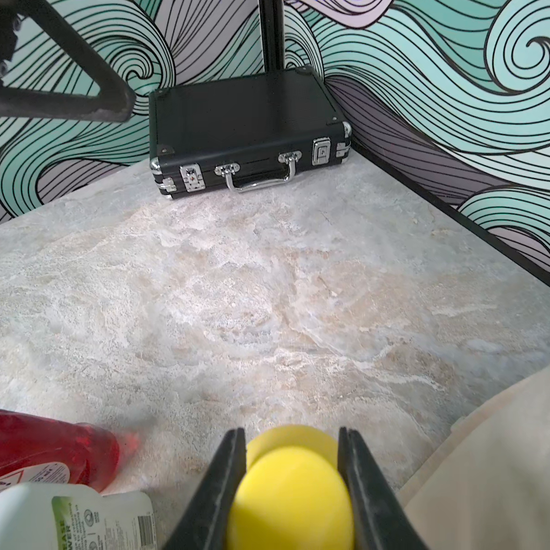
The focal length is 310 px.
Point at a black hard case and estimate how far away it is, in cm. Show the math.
Position in the image: (249, 119)
Edges: (149, 147), (343, 117)
Span in the image = sqrt((343 - 149)^2 + (147 - 117)^2) = 196 px
Physical span ≈ 29.3 cm
Distance = focal length * physical span / span in the image = 310 * 29.3 / 196 = 46.3 cm
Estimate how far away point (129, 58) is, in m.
0.490
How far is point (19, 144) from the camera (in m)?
0.468
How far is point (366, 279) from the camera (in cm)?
39.2
